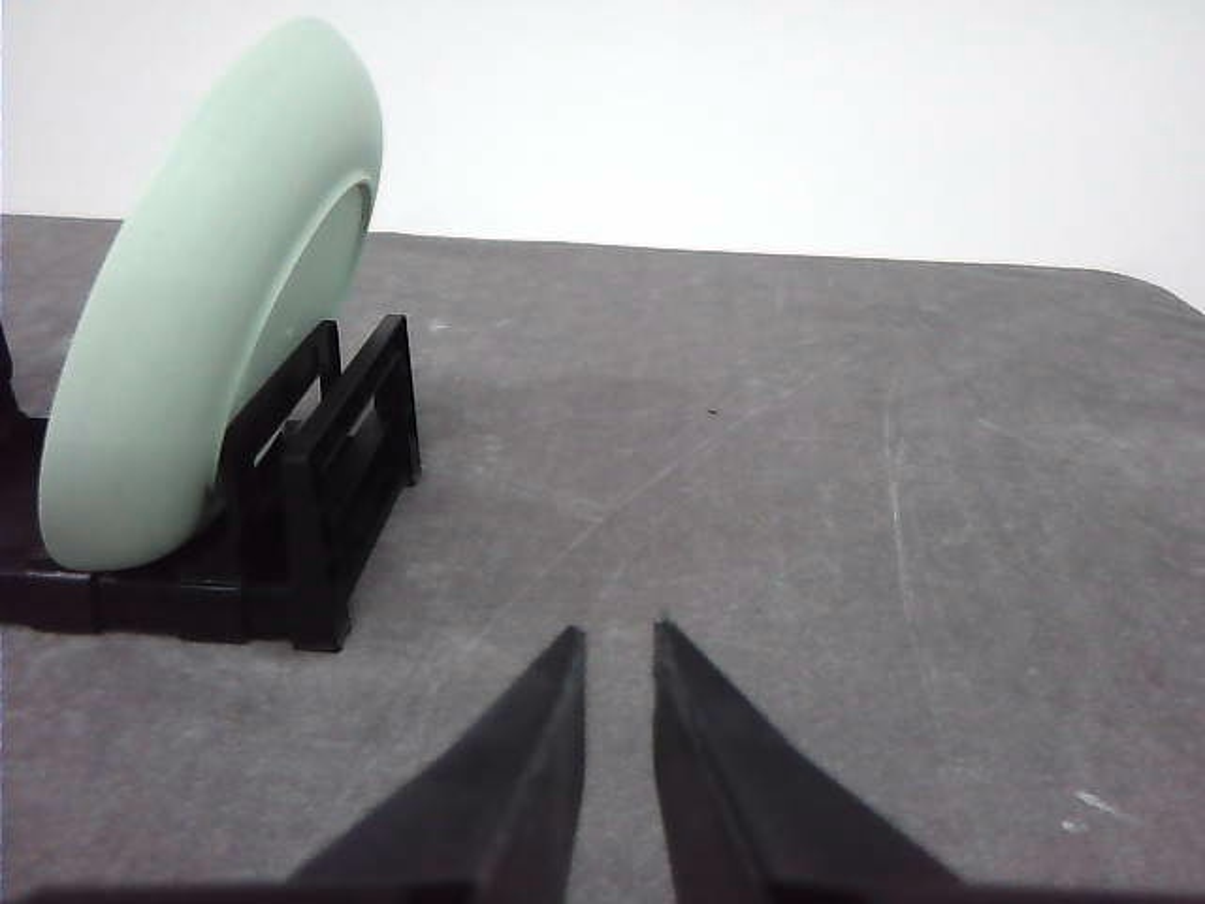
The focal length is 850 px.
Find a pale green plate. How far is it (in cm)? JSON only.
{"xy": [236, 253], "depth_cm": 22.1}
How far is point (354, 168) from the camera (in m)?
0.275
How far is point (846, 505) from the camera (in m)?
0.390
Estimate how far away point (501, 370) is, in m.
0.498
